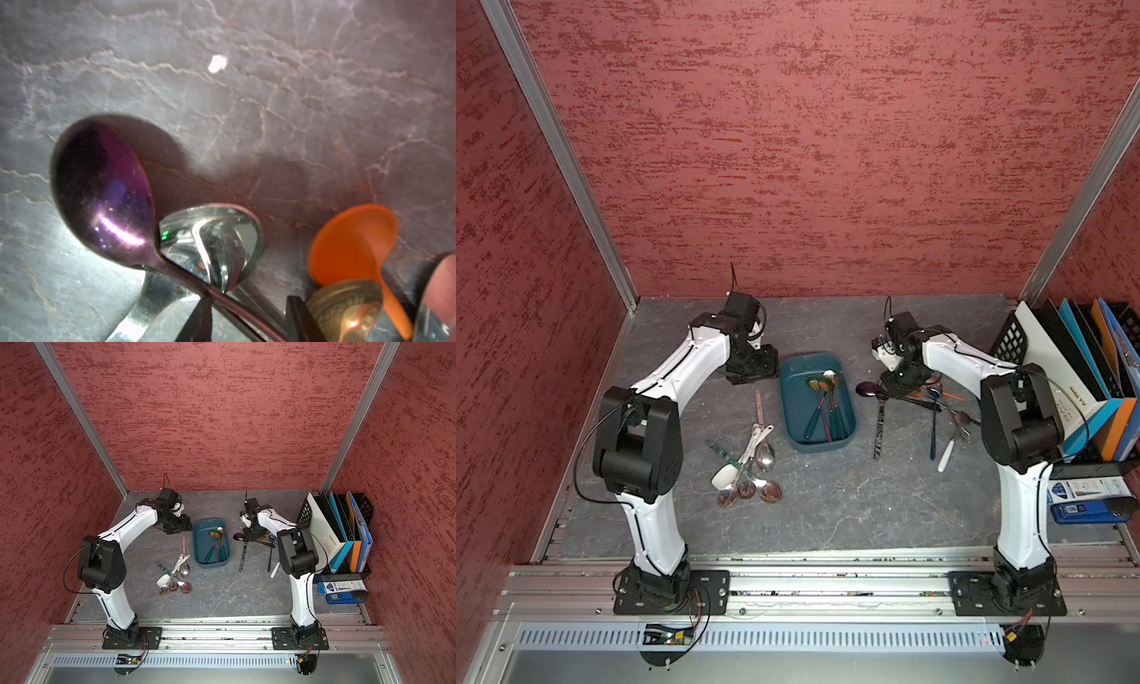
**Is the silver spoon at pixel (209,240) or the orange spoon at pixel (353,240) nearer my end effector?**
The silver spoon.

**What's the horizontal offset of the purple ladle at pixel (101,191) from the tool tip in this view?**
5.5 centimetres to the left.

**Using the camera on the wrist, should the hand be nudged up or down to point right at the purple ladle at pixel (101,191)?**
Up.

